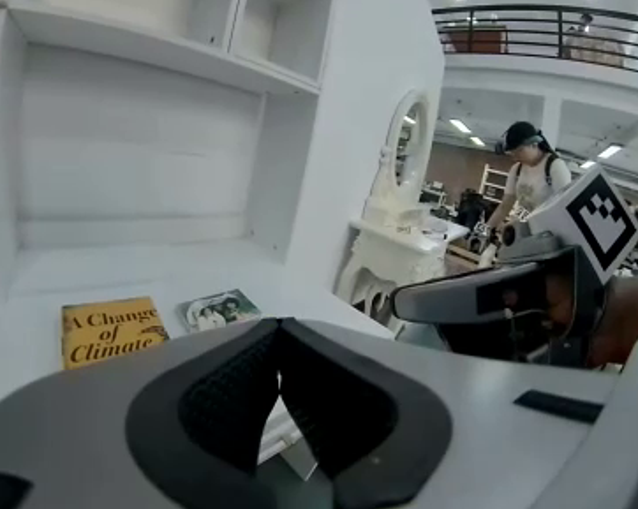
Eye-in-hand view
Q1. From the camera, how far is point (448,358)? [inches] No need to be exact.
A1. 3 in

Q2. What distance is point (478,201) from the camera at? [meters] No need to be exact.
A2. 4.47 m

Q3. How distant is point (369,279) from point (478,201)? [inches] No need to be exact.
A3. 156 in

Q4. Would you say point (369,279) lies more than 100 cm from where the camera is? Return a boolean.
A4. true

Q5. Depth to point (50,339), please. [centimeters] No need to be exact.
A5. 31 cm

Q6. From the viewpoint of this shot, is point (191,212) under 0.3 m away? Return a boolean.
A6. false

